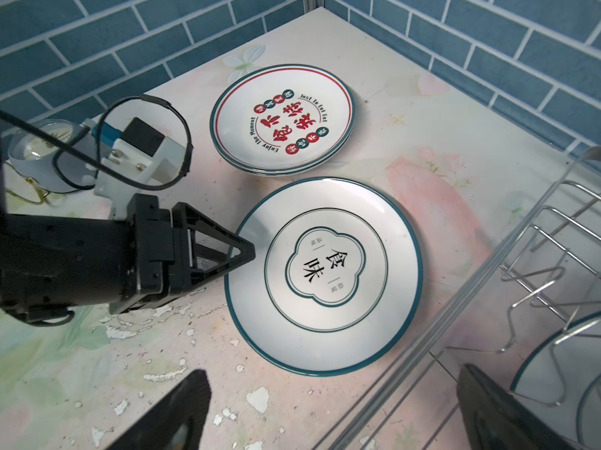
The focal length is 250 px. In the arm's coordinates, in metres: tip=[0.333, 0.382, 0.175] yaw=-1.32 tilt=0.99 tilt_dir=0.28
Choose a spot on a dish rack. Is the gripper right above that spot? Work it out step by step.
Dish rack: pixel (594, 252)
Going straight down, the gripper lands at: (334, 386)
Gap right in the image ≈ 0.289 m
Gap up in the image ≈ 0.119 m
Image right, in the arm's axes = (cos(yaw), sin(yaw)) = (cos(-1.32), sin(-1.32)) = (0.248, -0.969)
Image up, in the arm's axes = (-sin(yaw), cos(yaw)) = (0.969, 0.248)
Move = gap right * image right + gap up * image up = 0.289 * (0.248, -0.969) + 0.119 * (0.969, 0.248) = (0.187, -0.251) m
Target = tip + move = (0.333, 0.382) + (0.187, -0.251) = (0.520, 0.131) m
Distance to move = sqrt(0.187^2 + (-0.251)^2) = 0.313 m
Lined up (within 0.02 m)? 0.313 >= 0.02, so no
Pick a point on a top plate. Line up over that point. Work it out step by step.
Top plate: pixel (281, 119)
Going straight down, the gripper lands at: (334, 386)
Gap right in the image ≈ -0.072 m
Gap up in the image ≈ 0.323 m
Image right, in the arm's axes = (cos(yaw), sin(yaw)) = (cos(-1.32), sin(-1.32)) = (0.248, -0.969)
Image up, in the arm's axes = (-sin(yaw), cos(yaw)) = (0.969, 0.248)
Move = gap right * image right + gap up * image up = -0.072 * (0.248, -0.969) + 0.323 * (0.969, 0.248) = (0.295, 0.150) m
Target = tip + move = (0.333, 0.382) + (0.295, 0.150) = (0.628, 0.532) m
Distance to move = sqrt(0.295^2 + 0.150^2) = 0.331 m
Already lined up (within 0.02 m)? 0.331 >= 0.02, so no
